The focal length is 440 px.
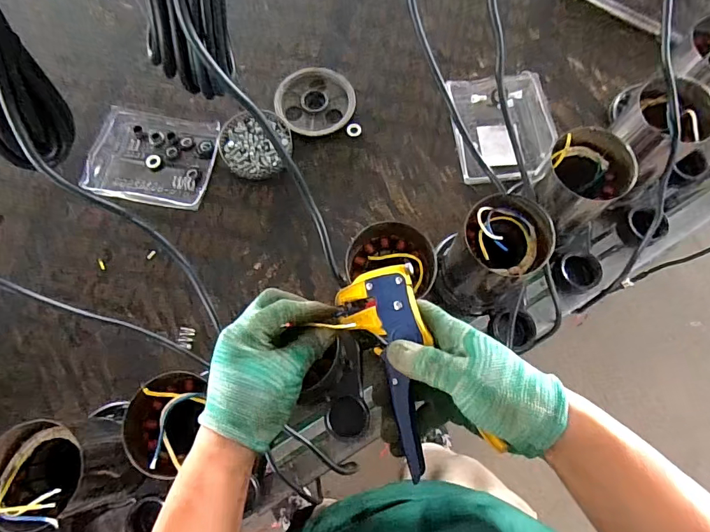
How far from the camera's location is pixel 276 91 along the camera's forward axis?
0.698 metres

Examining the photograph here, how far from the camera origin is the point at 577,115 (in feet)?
2.250

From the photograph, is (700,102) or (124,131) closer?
(700,102)

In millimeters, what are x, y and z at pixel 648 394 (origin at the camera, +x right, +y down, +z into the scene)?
(841, 368, 1271)

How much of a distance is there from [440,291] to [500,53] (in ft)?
0.940

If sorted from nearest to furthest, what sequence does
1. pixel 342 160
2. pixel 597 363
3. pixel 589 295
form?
pixel 589 295, pixel 342 160, pixel 597 363

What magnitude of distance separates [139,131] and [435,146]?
1.498 ft

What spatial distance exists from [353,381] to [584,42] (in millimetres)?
664

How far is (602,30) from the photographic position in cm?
73.5

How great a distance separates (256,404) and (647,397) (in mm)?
1330

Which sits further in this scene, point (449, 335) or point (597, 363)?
point (597, 363)

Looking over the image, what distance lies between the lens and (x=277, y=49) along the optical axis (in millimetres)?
737

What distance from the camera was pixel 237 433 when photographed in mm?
330

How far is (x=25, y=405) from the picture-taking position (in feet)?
1.875

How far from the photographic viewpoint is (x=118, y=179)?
66.5 cm

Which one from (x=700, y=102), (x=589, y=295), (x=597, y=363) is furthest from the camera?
(x=597, y=363)

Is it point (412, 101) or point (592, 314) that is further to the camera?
point (592, 314)

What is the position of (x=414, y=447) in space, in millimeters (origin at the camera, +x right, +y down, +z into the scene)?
(48, 146, 355)

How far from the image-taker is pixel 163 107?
70.6 cm

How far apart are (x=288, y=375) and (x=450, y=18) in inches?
26.41

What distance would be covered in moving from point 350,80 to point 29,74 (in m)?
0.506

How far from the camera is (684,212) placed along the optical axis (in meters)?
0.644

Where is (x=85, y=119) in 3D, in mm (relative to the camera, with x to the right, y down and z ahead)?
(-432, -235, 710)
